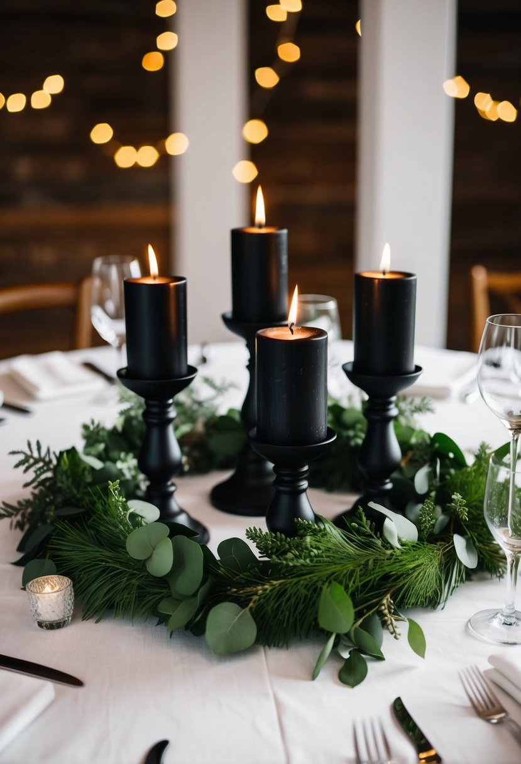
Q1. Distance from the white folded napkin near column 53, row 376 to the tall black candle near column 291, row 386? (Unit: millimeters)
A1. 797 mm

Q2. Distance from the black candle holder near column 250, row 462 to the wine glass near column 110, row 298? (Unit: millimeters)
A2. 445 mm

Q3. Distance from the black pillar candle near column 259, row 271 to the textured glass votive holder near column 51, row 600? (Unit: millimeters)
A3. 467 mm

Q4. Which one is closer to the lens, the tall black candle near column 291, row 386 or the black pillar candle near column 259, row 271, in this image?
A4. the tall black candle

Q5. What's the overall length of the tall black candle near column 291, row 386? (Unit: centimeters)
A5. 12.0 cm

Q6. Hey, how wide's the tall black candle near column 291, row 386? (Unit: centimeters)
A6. 6.9 cm

